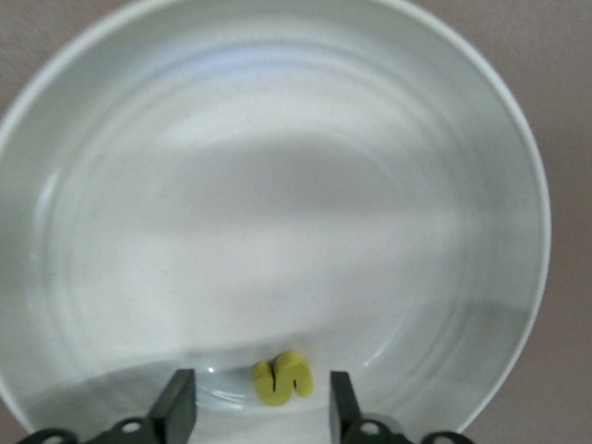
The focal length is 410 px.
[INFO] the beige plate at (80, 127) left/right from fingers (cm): 5.5 left
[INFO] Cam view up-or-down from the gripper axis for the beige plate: up
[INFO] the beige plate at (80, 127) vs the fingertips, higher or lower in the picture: higher
